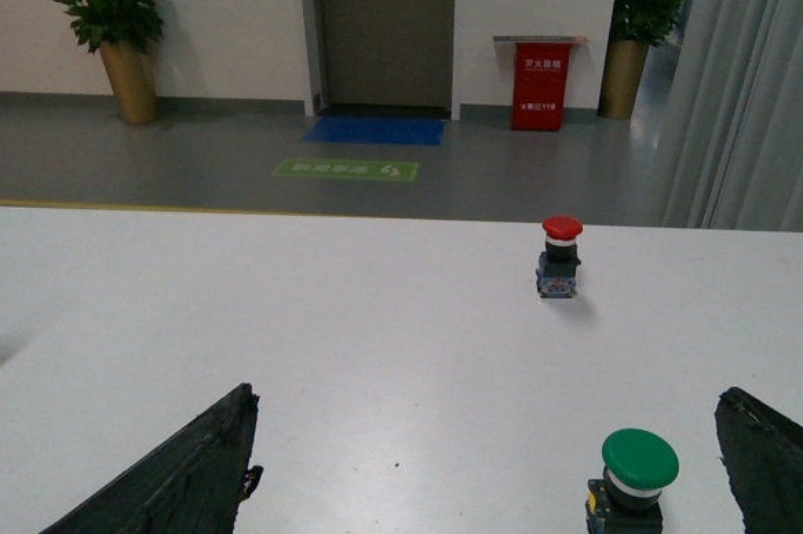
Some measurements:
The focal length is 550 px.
- Moving the green button at <634, 494> which way, left or right, would make it more off-centre in the picture?
- right
- Suppose a cable pulls the red button at <558, 256> and the green button at <634, 494> toward the lens at the same speed. Does the red button at <558, 256> arrive first?
- no
- In OpenGL-style texture coordinates with v = 0 at the bottom of the image, which has the smaller v, the red button at <558, 256> or the green button at <634, 494>?
- the green button
- Sliding the green button at <634, 494> straight sideways out of the frame, which way is the shorter trip, left or right?
- right
- If a fog effect that thickens with distance were added to this image, which of the red button at <558, 256> or the green button at <634, 494> would look more washed out?
- the red button
